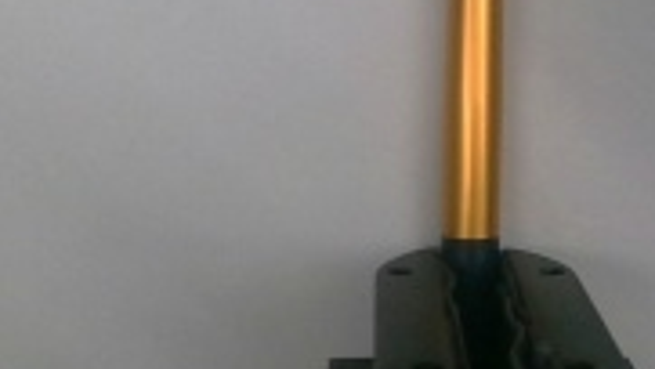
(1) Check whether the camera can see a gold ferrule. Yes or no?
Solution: Yes
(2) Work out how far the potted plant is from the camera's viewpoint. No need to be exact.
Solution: Not in view
